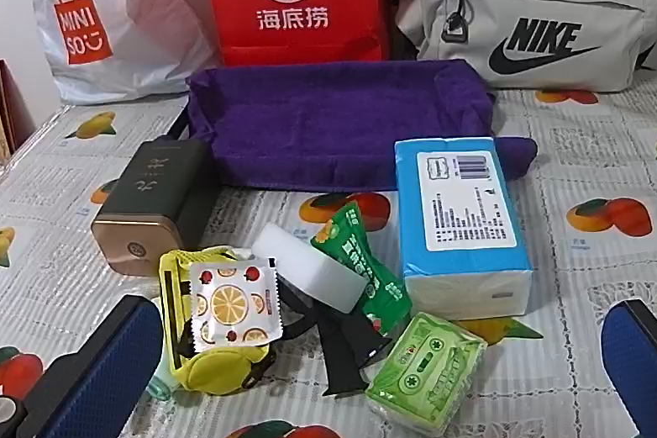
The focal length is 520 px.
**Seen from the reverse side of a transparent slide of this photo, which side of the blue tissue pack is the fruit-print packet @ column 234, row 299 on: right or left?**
right

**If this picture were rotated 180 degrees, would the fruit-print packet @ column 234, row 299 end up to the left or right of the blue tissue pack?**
right

